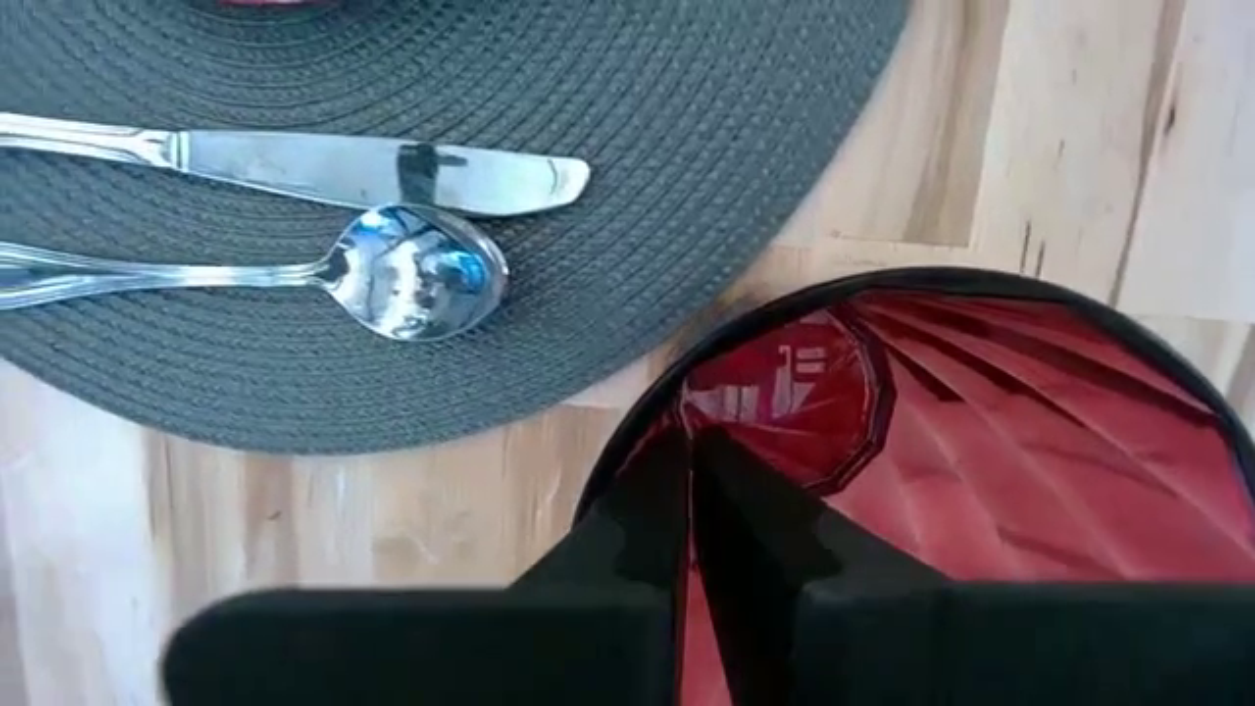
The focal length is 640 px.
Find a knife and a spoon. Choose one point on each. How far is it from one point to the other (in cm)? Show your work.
Knife: pixel (342, 169), depth ~ 18.2 cm
Spoon: pixel (412, 271), depth ~ 16.6 cm
Difference across the image ~ 4.1 cm
Depth difference = 18.2 - 16.6 = 1.6 cm
Distance = sqrt(difference across the image**2 + depth difference**2) = sqrt(4.1**2 + 1.6**2) = 4.4 cm
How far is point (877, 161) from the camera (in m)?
0.174
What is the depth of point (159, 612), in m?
0.219
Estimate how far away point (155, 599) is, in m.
0.219
